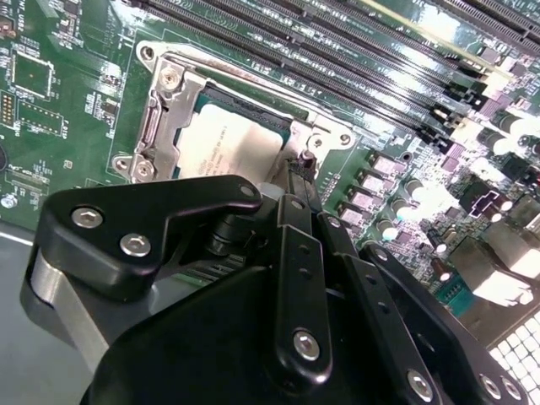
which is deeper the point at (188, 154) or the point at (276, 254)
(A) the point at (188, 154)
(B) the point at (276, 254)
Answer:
(A) the point at (188, 154)
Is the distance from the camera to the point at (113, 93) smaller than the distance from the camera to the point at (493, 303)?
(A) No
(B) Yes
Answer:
(B) Yes
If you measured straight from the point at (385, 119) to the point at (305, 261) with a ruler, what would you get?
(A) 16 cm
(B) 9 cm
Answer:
(B) 9 cm
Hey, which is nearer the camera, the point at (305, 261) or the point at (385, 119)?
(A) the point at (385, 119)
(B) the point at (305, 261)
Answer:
(B) the point at (305, 261)
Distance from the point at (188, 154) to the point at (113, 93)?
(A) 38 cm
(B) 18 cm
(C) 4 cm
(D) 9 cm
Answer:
(C) 4 cm
